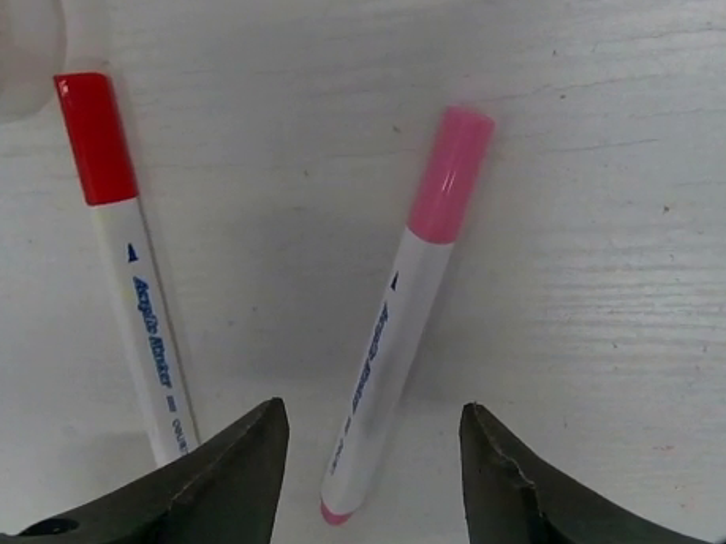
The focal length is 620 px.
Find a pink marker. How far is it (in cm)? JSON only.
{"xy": [432, 230], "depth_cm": 15.2}
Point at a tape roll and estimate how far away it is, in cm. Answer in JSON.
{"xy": [10, 87], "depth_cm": 14.6}
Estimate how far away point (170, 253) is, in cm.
16.8
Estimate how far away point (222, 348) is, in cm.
17.8
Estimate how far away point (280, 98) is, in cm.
14.9
